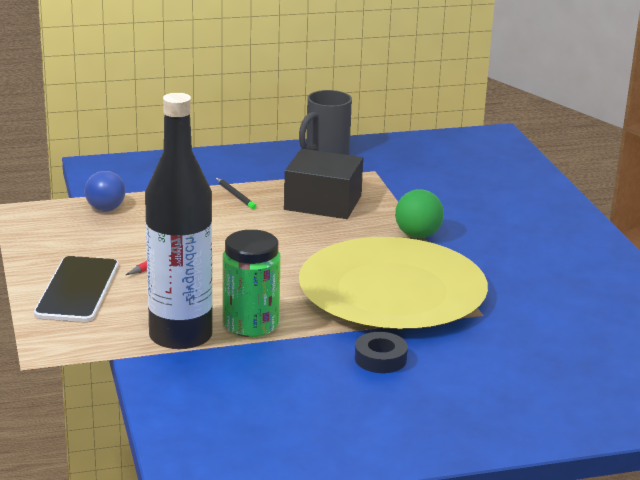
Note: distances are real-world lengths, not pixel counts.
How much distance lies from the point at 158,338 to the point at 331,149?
58.2cm

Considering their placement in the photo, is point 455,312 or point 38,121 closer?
point 455,312

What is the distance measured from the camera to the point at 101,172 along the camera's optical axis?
6.330 ft

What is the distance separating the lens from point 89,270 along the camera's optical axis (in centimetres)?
177.7

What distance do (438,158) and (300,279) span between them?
48.0 cm

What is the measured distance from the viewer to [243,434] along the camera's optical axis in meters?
1.482

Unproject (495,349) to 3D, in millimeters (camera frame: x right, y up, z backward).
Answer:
(209, -130, -1653)

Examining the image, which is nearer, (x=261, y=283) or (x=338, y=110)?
(x=261, y=283)

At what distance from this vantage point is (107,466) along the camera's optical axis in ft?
8.434

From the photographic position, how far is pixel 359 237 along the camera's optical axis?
190.2 centimetres

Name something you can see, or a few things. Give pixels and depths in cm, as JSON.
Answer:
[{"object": "ball", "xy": [419, 213], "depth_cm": 186.4}]

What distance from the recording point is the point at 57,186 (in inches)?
90.24

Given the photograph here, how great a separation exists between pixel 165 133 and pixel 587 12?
336.6 centimetres

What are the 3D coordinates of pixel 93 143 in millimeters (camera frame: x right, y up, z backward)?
(-371, 158, -2274)

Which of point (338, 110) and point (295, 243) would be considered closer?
point (295, 243)

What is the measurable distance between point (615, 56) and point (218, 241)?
3031 millimetres

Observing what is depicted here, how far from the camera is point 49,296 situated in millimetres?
1714

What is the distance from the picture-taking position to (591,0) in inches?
182.46
